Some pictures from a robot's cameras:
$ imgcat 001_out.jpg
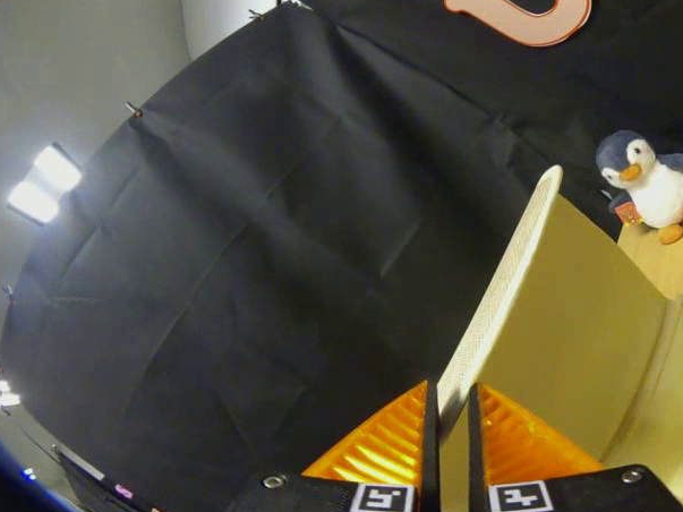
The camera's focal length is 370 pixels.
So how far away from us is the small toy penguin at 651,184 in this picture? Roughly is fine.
About 0.43 meters
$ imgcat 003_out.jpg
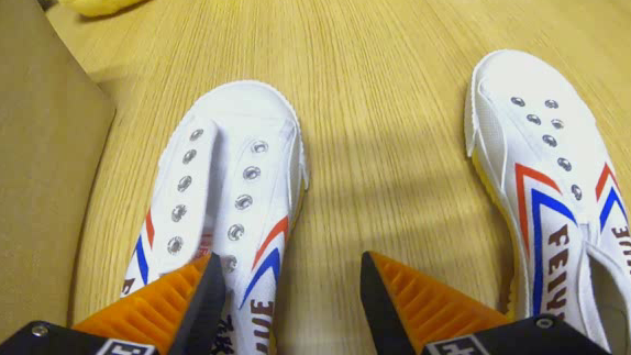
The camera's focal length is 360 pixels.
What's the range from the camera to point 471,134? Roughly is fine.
About 0.20 meters
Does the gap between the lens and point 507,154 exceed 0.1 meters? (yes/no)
Yes
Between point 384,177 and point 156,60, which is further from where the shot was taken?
Point 156,60
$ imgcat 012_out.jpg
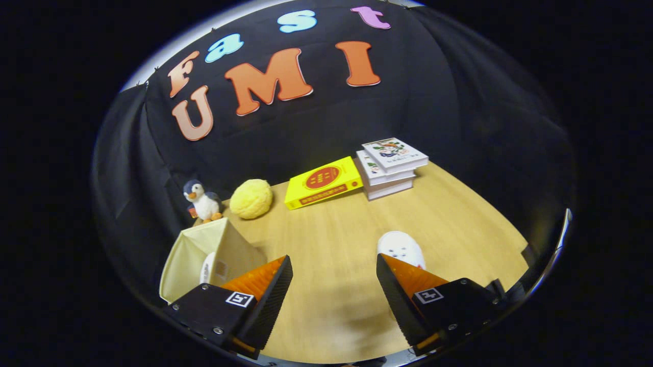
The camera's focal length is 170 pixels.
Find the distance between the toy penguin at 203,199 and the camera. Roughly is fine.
About 0.57 meters
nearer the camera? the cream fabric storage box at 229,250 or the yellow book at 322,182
The cream fabric storage box
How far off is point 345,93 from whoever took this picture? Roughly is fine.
About 0.61 meters
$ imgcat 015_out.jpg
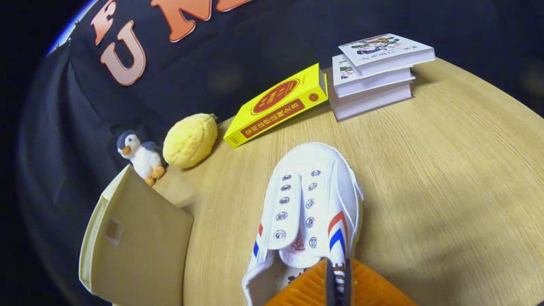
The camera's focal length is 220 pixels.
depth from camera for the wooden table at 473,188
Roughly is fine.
About 0.15 meters
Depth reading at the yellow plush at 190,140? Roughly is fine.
About 0.55 meters
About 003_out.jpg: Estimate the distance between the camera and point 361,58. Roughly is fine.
About 0.28 meters
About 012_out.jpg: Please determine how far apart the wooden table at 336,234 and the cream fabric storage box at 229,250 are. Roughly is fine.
About 0.25 meters
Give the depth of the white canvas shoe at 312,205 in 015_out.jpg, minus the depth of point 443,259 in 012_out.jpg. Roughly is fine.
-0.09 meters
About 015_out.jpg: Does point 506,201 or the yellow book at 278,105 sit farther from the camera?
The yellow book at 278,105
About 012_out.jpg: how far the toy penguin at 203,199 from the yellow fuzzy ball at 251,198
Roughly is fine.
About 0.30 meters
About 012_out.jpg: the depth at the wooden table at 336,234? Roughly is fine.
About 0.40 meters
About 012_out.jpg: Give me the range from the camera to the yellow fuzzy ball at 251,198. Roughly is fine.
About 0.51 meters
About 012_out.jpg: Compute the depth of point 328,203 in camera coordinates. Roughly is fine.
About 0.52 meters
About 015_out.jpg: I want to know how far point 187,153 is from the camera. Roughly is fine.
About 0.55 meters
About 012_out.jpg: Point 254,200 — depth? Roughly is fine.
About 0.52 meters
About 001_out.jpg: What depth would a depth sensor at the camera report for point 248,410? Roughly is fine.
About 0.92 meters
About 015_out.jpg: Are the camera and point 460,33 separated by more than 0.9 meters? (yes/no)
No
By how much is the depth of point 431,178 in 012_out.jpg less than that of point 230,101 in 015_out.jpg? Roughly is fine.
0.34 meters
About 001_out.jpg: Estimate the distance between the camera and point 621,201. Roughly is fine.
About 0.55 meters
